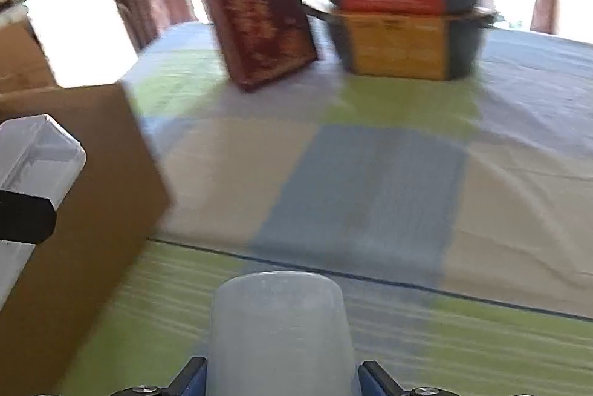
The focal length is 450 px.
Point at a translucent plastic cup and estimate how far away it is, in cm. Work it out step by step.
Position in the image: (283, 377)
Edges: (207, 380), (358, 380)
Apparent span = 358 - 207 = 151 px
Physical span ≈ 4.4 cm
Depth = focal length * physical span / apparent span = 450 * 4.4 / 151 = 13.1 cm
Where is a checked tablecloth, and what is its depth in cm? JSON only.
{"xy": [499, 207], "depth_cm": 32.6}
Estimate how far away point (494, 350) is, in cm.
25.6
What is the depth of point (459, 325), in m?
0.272
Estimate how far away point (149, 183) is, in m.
0.360
